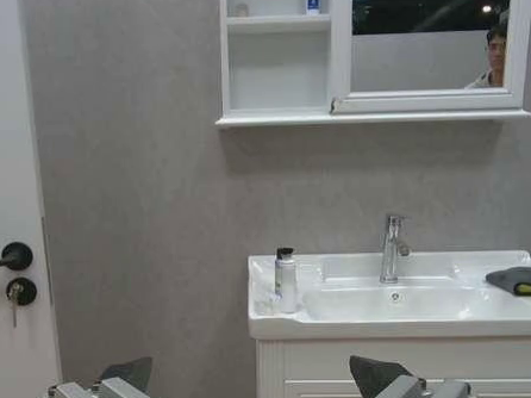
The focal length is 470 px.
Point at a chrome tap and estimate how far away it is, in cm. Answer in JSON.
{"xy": [394, 247], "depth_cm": 125.3}
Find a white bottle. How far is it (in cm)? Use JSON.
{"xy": [286, 271], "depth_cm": 103.9}
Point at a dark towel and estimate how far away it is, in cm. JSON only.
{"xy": [520, 280], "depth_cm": 112.8}
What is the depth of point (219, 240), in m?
1.338
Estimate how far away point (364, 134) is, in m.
1.260
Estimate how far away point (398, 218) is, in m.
1.226
